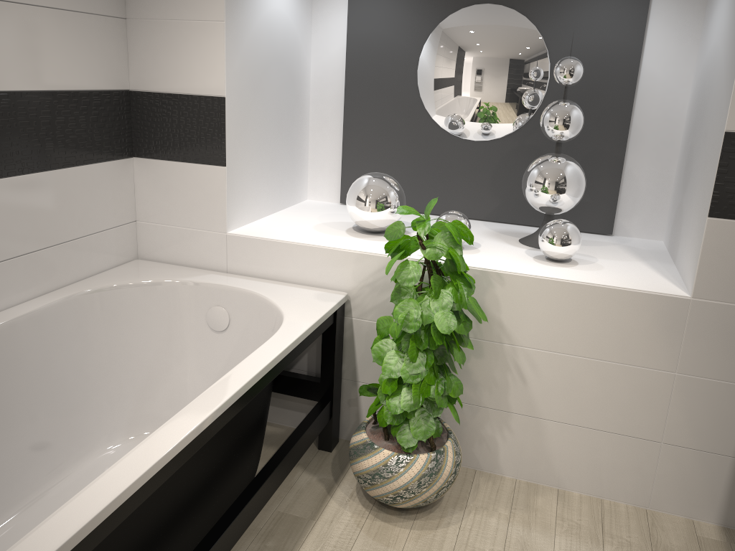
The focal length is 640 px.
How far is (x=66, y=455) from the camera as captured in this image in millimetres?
2356

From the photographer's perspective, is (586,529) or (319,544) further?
(586,529)

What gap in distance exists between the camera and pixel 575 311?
229 cm

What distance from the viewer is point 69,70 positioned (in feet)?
7.64

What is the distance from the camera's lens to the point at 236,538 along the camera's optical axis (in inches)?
74.6

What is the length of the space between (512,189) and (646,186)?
1.95 ft

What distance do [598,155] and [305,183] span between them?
1.47 m

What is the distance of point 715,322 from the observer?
2.15 meters

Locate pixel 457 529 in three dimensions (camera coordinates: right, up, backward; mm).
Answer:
(316, -965, -2231)

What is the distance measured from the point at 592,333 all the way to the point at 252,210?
5.00ft

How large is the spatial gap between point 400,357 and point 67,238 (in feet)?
4.43

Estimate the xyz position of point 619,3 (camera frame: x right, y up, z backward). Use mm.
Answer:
(1084, 1077, -2733)

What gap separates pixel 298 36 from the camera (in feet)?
10.1

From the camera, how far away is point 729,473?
7.42ft

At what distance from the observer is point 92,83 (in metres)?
2.45

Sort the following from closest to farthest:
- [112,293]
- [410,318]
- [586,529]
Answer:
[410,318] < [586,529] < [112,293]

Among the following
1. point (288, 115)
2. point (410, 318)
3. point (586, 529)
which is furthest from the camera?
point (288, 115)

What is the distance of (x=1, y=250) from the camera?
7.05 feet

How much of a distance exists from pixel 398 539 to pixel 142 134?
1.89 metres

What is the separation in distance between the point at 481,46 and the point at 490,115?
0.31 metres

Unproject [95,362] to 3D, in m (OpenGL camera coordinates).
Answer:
(-1.06, -0.42, -2.47)

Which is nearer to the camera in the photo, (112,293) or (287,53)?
(112,293)

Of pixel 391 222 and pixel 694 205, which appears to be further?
pixel 391 222
